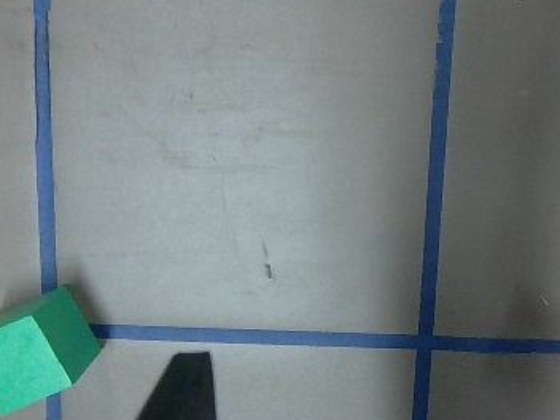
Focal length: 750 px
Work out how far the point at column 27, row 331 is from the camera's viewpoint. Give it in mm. 453 mm.
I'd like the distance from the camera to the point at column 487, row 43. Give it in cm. 42.9 cm.
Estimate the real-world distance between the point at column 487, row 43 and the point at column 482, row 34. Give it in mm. 6 mm.
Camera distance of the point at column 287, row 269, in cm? 47.5 cm.
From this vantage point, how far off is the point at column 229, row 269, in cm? 47.9 cm.
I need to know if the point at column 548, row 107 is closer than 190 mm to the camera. No.
